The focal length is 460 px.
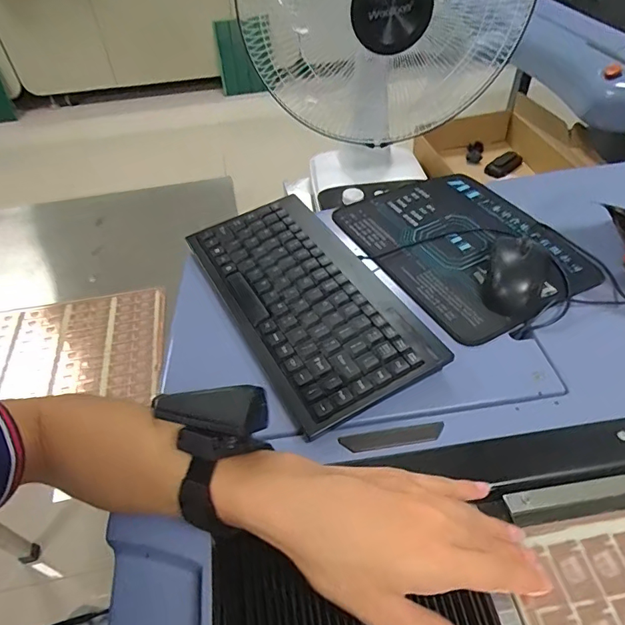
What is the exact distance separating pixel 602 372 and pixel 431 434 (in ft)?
0.571

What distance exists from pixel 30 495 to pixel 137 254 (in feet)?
2.289

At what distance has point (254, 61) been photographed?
2.785 ft

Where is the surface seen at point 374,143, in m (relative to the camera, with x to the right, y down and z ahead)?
(0.125, -0.340, 0.926)

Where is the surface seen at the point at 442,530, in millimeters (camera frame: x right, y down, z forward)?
(76, 127, 269)

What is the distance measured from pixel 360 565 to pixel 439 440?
146 mm

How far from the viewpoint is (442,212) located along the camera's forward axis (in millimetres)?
574

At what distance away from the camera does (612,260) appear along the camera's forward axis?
54.8cm

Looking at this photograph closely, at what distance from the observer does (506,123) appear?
1187mm

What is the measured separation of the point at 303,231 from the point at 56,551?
1.223 m

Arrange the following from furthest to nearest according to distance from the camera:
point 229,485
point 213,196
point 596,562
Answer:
point 213,196
point 596,562
point 229,485

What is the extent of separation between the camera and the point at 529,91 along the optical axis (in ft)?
6.626

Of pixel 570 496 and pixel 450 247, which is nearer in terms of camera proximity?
pixel 570 496

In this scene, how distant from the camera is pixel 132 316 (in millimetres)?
848

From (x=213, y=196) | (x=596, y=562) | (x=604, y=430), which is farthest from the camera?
(x=213, y=196)

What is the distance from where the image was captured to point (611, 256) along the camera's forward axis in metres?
0.554

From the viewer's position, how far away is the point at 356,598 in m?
0.256

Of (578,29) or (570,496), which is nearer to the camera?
(570,496)

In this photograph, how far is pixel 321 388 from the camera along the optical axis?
38.6cm

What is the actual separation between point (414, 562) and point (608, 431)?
0.735ft

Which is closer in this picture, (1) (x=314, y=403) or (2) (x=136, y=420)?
(2) (x=136, y=420)

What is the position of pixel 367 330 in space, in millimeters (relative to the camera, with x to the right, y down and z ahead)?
(50, 16, 422)

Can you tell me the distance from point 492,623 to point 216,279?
0.380m
